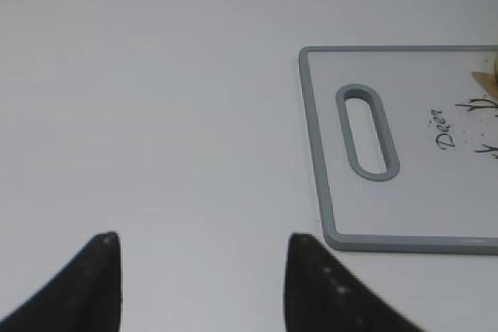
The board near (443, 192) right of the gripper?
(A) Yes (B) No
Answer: A
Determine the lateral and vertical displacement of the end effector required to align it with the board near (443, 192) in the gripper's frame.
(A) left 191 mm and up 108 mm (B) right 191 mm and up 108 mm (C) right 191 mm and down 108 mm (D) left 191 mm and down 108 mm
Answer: C
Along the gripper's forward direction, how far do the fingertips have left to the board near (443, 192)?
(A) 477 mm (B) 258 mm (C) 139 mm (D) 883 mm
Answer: B
